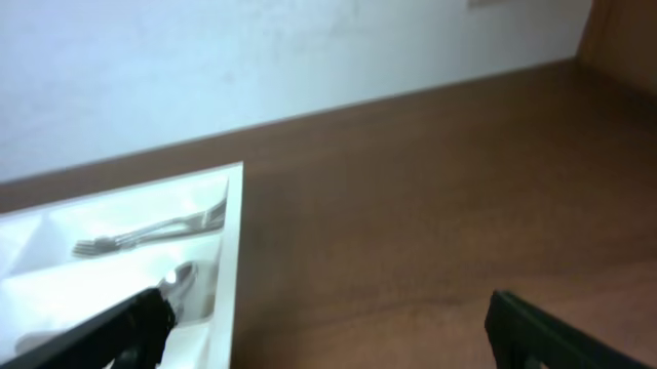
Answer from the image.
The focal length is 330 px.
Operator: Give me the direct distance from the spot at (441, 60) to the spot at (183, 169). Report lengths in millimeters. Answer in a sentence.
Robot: It comes to 485 millimetres.
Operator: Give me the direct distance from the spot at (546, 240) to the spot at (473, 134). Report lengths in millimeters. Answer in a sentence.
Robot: It comes to 201 millimetres.
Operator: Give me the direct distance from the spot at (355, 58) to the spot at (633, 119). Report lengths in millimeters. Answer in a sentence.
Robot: It comes to 413 millimetres.
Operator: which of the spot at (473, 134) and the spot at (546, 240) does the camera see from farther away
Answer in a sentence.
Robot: The spot at (473, 134), it's more distant.
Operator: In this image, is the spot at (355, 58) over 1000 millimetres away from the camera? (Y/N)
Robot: N
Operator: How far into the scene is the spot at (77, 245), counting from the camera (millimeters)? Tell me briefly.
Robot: Roughly 429 millimetres.
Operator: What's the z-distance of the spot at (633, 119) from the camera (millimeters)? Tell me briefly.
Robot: Depth: 461 millimetres.
